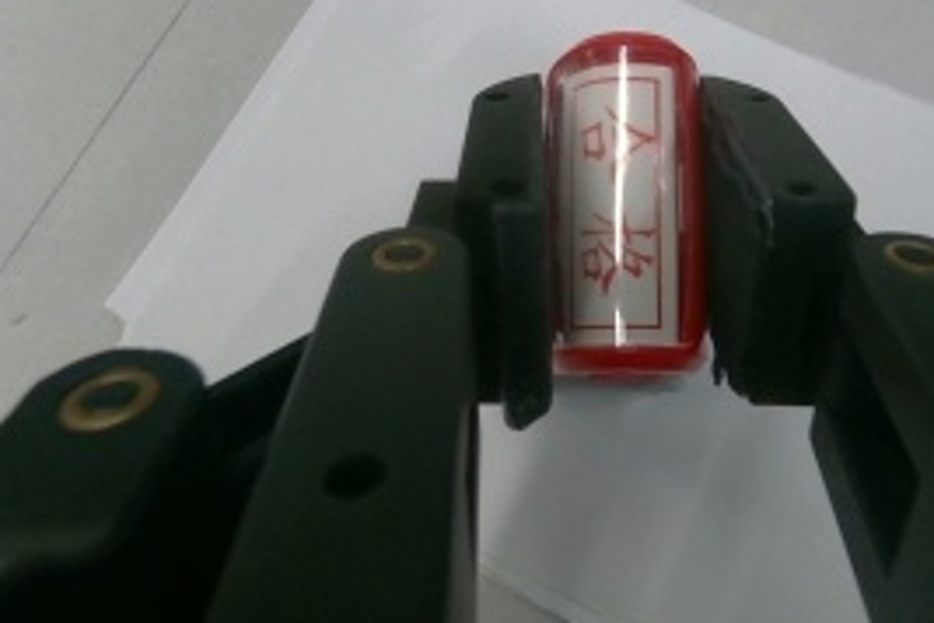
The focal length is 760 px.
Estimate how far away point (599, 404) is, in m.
0.13
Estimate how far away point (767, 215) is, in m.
0.08
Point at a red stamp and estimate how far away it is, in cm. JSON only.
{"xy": [624, 218], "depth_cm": 10.4}
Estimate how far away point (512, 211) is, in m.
0.08
